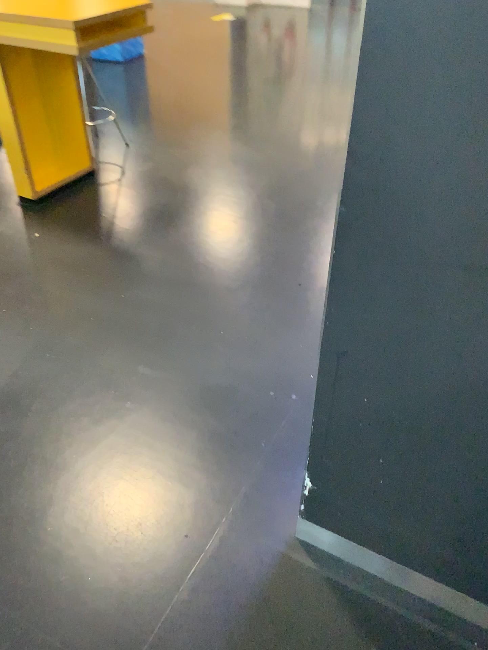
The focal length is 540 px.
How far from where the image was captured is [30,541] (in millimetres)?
1357

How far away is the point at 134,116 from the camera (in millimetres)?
3777

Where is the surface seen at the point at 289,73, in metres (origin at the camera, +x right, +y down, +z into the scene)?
(0.39, -2.14, 4.57)

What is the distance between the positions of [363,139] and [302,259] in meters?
1.64

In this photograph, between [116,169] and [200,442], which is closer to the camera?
[200,442]

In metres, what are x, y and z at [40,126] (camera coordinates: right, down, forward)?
(-1.05, -1.02, 2.76)

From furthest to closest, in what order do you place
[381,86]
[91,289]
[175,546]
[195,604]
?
[91,289] > [175,546] > [195,604] > [381,86]

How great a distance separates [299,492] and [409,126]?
1.03 metres

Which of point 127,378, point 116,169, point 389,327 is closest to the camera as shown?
point 389,327

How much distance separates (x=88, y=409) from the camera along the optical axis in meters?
1.69

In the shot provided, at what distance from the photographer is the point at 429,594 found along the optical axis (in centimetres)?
124

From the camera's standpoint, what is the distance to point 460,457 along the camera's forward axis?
96 cm

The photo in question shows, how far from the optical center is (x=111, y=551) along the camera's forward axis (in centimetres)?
133

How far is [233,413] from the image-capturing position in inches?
66.1

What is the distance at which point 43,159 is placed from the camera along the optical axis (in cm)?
283

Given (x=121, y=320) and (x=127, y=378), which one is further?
(x=121, y=320)

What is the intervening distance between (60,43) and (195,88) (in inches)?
83.2

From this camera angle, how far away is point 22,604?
1.24 m

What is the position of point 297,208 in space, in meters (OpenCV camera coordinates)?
(0.27, -0.59, 2.73)

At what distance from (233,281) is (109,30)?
1300 millimetres

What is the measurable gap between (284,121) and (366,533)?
310 centimetres

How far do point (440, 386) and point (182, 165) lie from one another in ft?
8.38

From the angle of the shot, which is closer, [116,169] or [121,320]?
[121,320]
